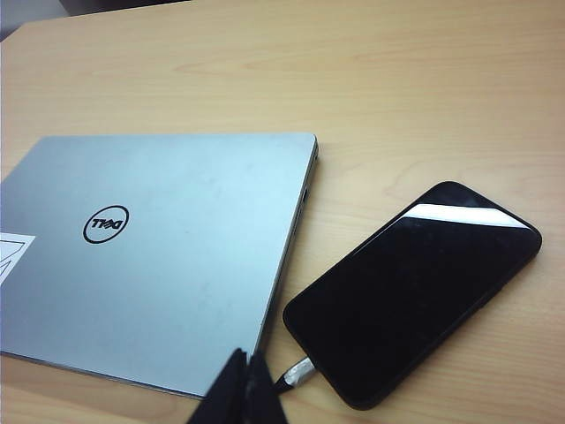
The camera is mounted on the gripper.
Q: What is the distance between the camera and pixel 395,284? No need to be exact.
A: 10 inches.
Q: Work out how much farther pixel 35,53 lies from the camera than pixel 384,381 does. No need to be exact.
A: 19 inches.
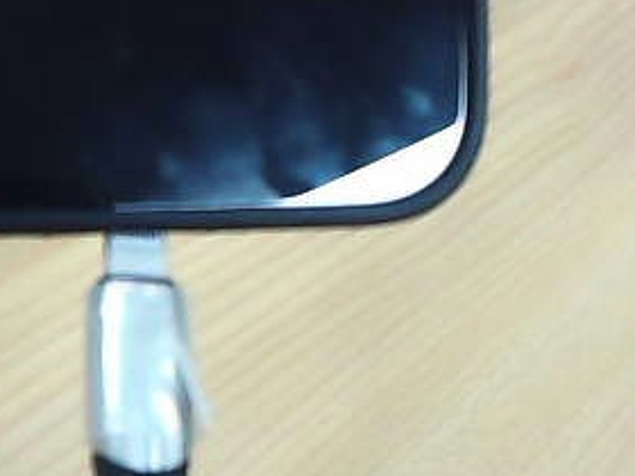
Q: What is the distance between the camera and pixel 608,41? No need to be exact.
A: 14 inches.
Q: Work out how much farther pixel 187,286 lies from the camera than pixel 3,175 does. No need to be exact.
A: 4 inches.
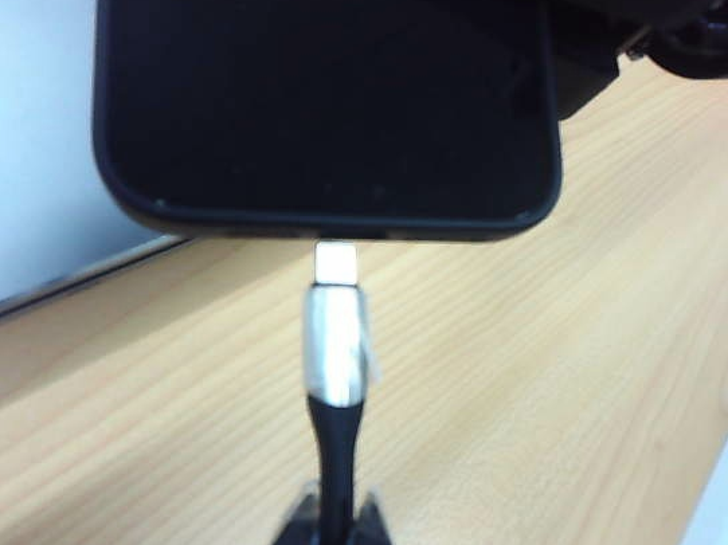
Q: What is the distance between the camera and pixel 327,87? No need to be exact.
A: 4 inches.
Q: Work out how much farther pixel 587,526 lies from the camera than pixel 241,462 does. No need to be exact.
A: 2 inches.
